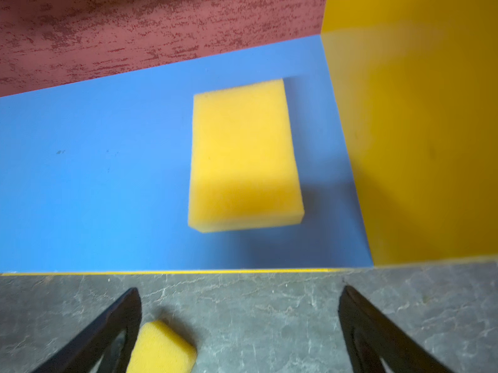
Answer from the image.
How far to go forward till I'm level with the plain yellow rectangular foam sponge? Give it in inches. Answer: 2.8 in
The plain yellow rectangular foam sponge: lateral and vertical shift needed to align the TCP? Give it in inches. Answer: Right 0.1 in / up 1.6 in
